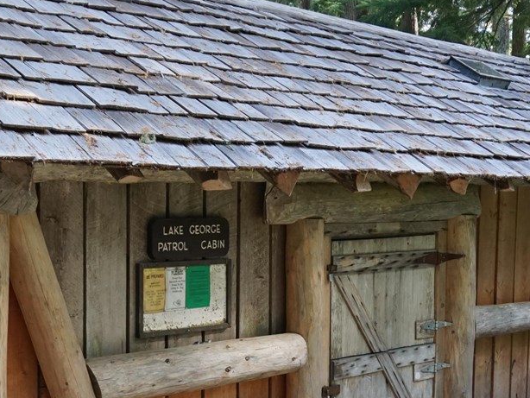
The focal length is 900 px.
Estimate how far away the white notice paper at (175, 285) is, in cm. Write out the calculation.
Edge pixels: (175, 266), (175, 309)
Physical span ≈ 24.2 cm
Span in the image = 309 − 266 = 43 px
Depth = focal length × physical span / span in the image = 900 × 24.2 / 43 = 506.5 cm
